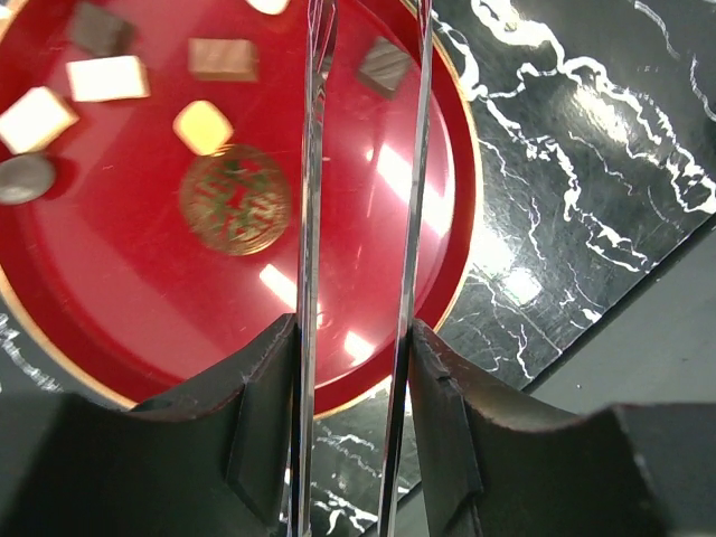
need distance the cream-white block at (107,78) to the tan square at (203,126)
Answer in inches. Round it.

Estimated: 2 in.

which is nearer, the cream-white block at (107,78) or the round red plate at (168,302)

The cream-white block is nearer the lens.

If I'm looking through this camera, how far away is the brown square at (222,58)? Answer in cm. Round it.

I'd say 25 cm.

